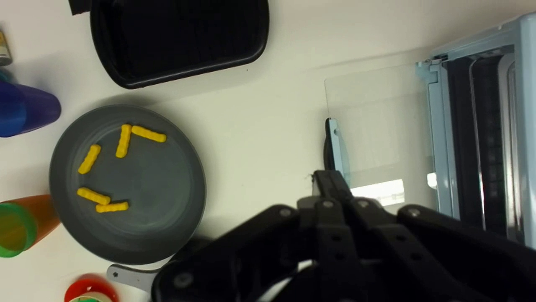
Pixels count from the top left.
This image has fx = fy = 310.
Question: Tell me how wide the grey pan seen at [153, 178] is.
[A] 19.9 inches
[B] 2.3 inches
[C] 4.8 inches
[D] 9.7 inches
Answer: [D] 9.7 inches

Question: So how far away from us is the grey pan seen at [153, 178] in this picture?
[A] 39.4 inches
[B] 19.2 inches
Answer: [B] 19.2 inches

